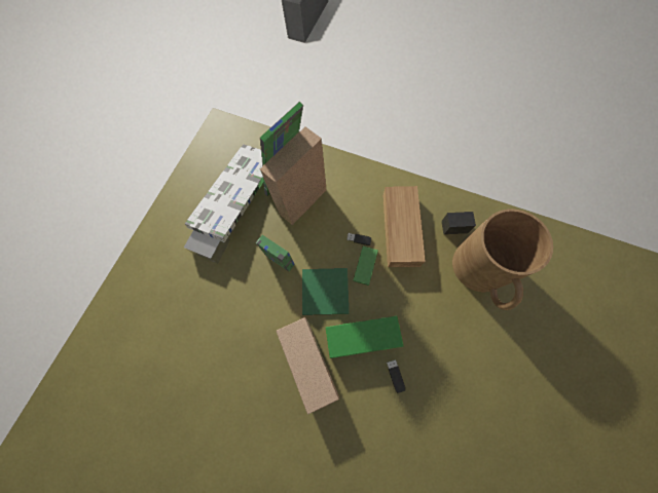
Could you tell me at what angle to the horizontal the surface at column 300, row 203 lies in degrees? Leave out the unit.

90

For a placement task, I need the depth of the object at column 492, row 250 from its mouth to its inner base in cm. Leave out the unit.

12.2

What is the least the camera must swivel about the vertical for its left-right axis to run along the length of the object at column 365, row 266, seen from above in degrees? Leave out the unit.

73

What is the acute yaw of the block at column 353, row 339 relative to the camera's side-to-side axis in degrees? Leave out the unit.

9

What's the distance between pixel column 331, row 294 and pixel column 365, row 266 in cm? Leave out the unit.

7.4

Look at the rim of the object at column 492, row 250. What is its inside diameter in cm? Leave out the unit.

8.7

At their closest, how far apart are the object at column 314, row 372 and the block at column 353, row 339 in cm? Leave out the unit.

1.0

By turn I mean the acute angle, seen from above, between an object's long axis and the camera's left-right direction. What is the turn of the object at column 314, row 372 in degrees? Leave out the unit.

66

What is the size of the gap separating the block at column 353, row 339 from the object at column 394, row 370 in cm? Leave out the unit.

1.8

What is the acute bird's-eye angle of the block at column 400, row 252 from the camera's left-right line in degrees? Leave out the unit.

90

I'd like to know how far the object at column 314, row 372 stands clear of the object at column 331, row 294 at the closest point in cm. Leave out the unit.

0.9

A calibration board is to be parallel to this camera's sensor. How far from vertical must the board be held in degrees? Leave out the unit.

71

